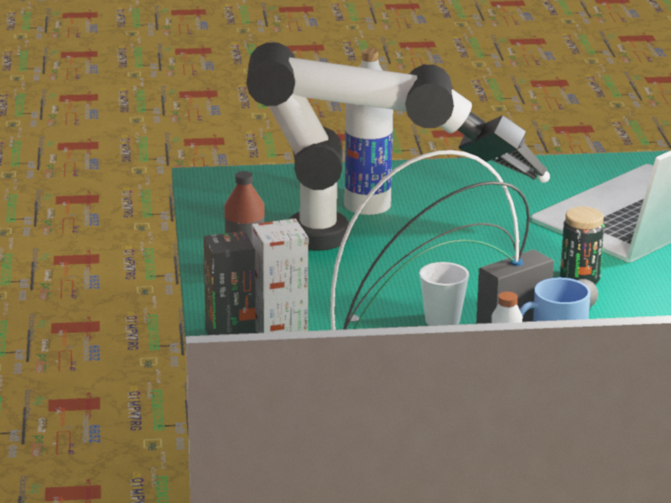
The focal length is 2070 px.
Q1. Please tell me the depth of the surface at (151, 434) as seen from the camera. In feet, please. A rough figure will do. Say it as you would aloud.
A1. fourteen feet

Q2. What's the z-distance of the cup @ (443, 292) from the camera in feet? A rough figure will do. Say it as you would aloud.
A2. eleven feet

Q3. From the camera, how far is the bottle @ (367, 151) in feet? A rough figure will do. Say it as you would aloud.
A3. thirteen feet

